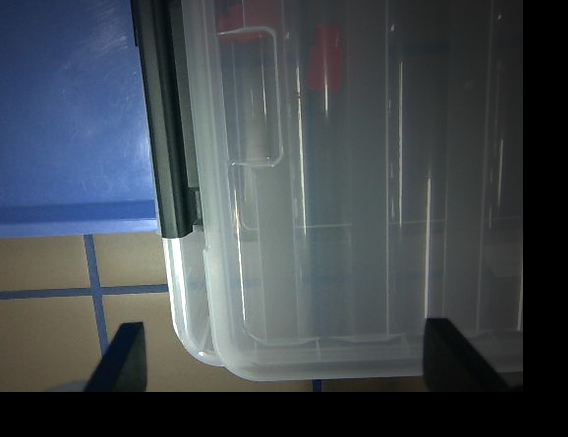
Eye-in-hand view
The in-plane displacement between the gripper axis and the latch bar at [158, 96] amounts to 6.6 cm to the left and 8.6 cm up.
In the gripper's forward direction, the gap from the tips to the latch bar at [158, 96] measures 12.3 cm.
